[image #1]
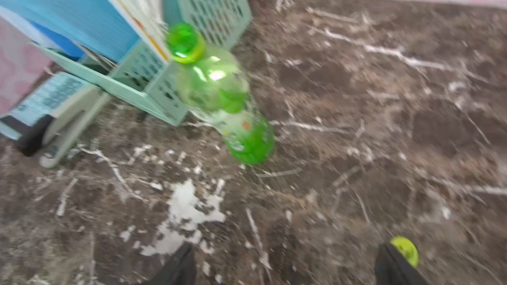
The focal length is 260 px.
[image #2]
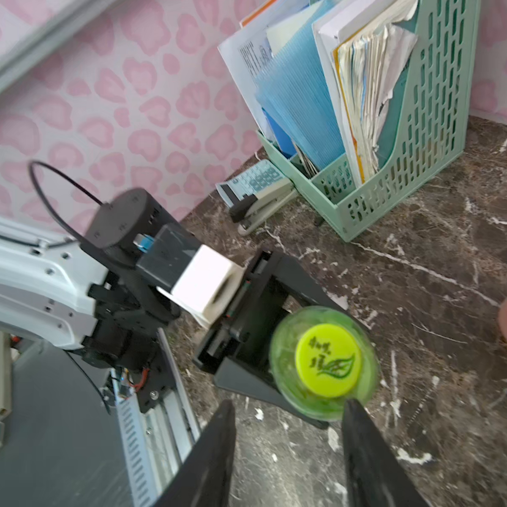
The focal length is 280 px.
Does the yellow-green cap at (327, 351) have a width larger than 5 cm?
No
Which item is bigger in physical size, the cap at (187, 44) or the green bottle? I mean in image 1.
The green bottle
